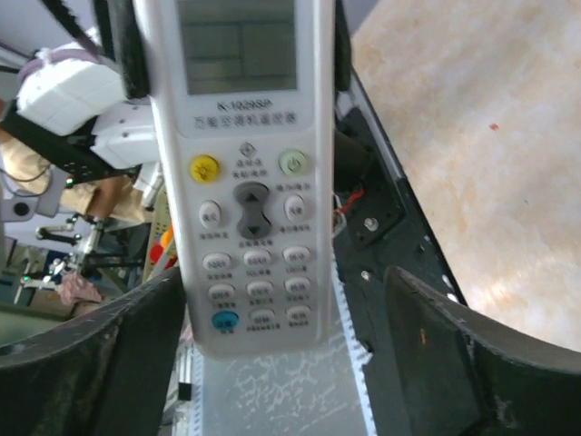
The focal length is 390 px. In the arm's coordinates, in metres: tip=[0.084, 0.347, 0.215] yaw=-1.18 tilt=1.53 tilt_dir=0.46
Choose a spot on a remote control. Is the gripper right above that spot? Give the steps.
Remote control: pixel (241, 52)
Where the gripper would land: (547, 363)
Gap right in the image ≈ 0.058 m (measured parallel to the ground, though from here the point appears left of the landing spot)
Gap up in the image ≈ 0.019 m
Image right, in the arm's axes = (cos(yaw), sin(yaw)) = (cos(-1.18), sin(-1.18)) = (0.381, -0.925)
Image up, in the arm's axes = (-sin(yaw), cos(yaw)) = (0.925, 0.381)
Move = gap right × image right + gap up × image up = 0.058 × (0.381, -0.925) + 0.019 × (0.925, 0.381) = (0.040, -0.046) m
Goal = tip + move = (0.084, 0.347) + (0.040, -0.046) = (0.124, 0.301) m
Length of the move = √(0.040² + (-0.046)²) = 0.061 m
Lined up (within 0.02 m)? 0.061 ≥ 0.02, so no
